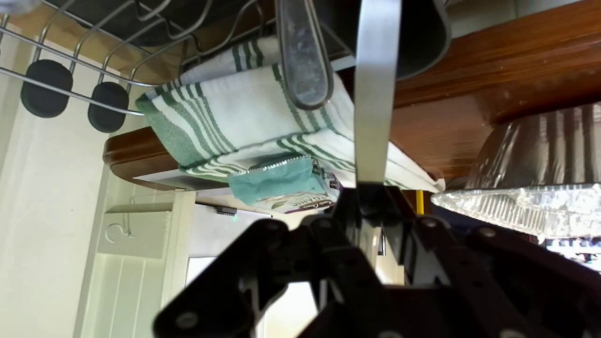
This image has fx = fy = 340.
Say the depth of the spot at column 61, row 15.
~0.345 m
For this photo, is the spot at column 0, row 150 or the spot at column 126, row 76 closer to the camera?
The spot at column 126, row 76
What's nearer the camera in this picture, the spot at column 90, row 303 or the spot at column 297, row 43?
The spot at column 297, row 43
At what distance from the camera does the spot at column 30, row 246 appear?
~1.398 m
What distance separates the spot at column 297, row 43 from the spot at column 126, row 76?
~0.347 m
